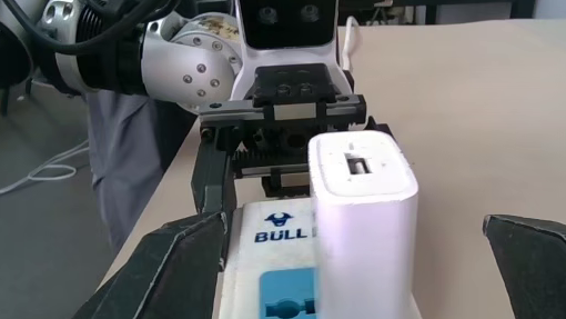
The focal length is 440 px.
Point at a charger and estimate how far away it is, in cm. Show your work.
Location: (361, 238)
Edges: (315, 246), (414, 240)
Apparent size = √((414 − 315)² + (246 − 240)²) = 99 px
Physical size ≈ 2.2 cm
Depth = focal length × physical size / apparent size = 440 × 2.2 / 99 = 9.8 cm
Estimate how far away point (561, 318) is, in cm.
7.4
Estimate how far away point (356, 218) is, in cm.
9.4
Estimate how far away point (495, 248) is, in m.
0.105
